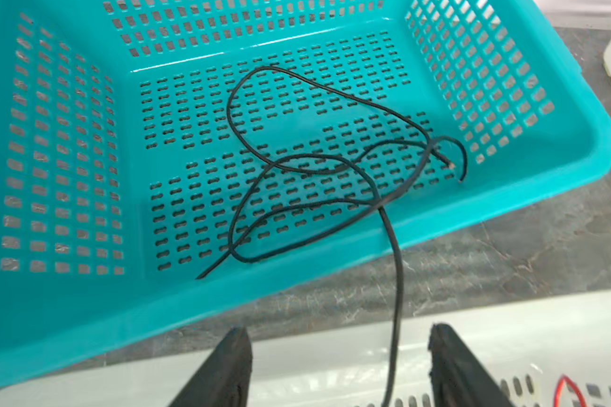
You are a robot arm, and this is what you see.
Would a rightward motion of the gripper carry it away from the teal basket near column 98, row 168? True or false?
True
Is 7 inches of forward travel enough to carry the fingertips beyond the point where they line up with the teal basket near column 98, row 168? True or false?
True
